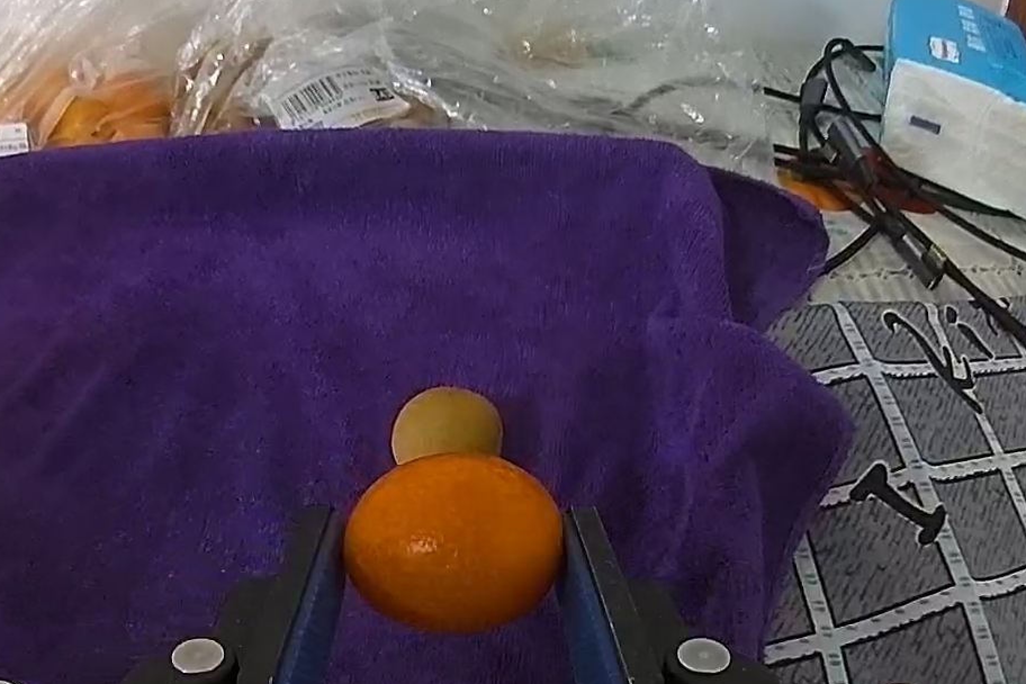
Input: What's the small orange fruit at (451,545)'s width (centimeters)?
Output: Close to 3.5 centimeters.
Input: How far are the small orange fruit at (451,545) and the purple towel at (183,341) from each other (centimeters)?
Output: That's roughly 15.3 centimeters.
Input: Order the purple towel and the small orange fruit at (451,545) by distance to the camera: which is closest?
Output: Going with the small orange fruit.
